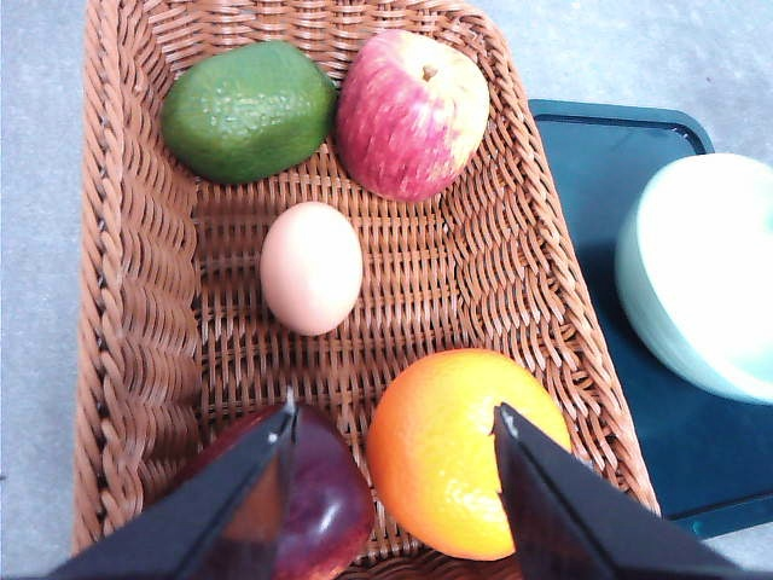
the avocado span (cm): 8.1
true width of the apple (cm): 6.8
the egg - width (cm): 4.3
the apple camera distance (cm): 23.6
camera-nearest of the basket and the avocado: basket
